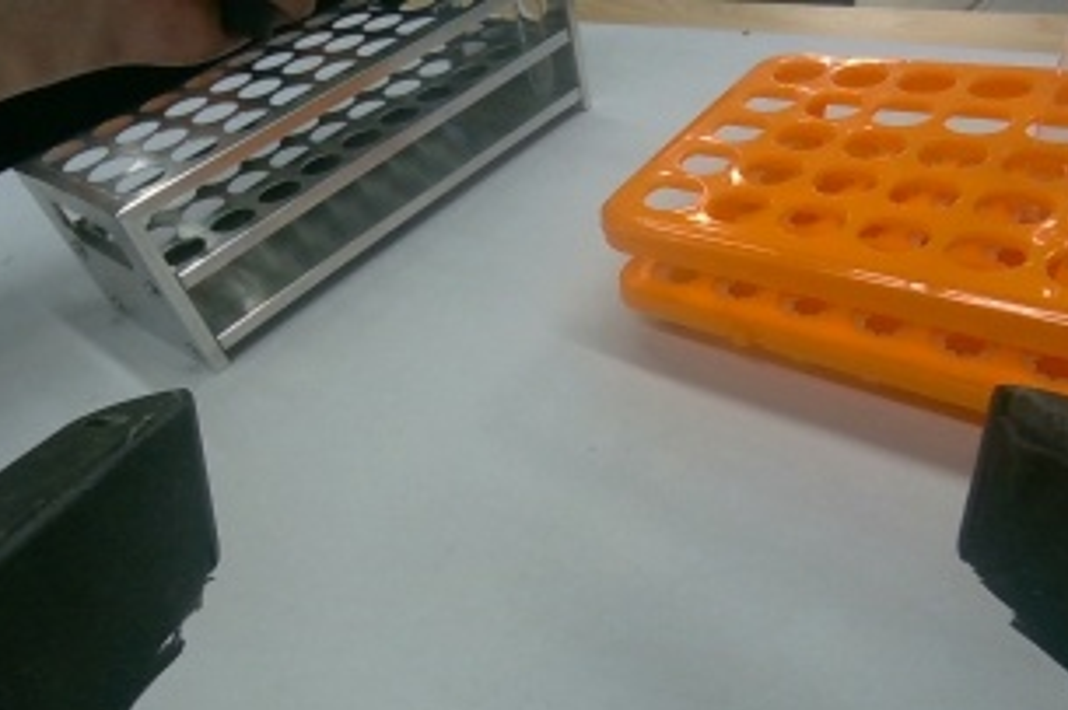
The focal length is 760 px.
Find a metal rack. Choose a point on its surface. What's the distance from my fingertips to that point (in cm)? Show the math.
Where the fingertips would meet: at (591, 463), depth ≈ 11.2 cm
Metal rack: at (236, 187), depth ≈ 30.1 cm
Ahead = object depth − fingertip depth = 30.1 − 11.2 = 18.9 cm
Right of the fingertips ≈ -12.6 cm
Down from the fingertips ≈ -9.9 cm
Straight-line distance = √(ahead² + right² + down²) = √(18.9² + (-12.6)² + (-9.9)²) = 24.8 cm
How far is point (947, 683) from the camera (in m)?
0.162
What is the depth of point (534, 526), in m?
0.217
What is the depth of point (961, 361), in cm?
19.5
